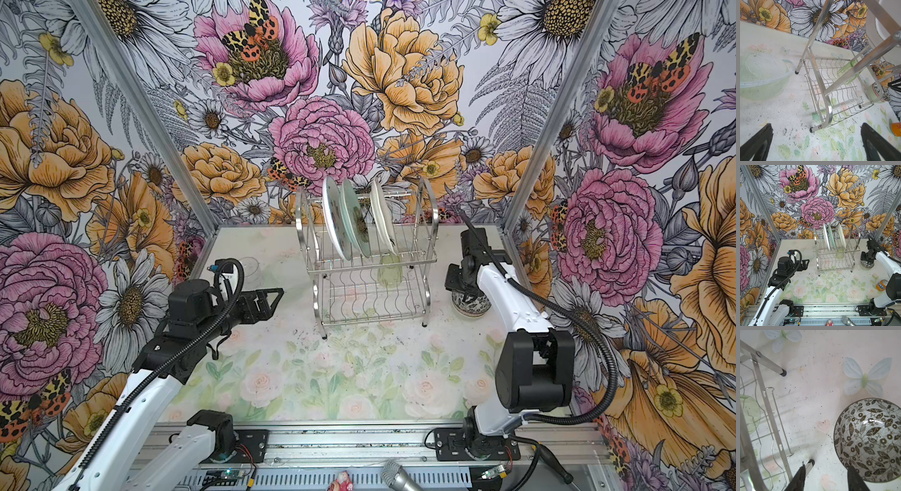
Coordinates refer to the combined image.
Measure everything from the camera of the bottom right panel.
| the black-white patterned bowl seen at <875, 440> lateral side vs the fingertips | Right |
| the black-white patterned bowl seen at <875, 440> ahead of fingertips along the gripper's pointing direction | 8.9 centimeters |
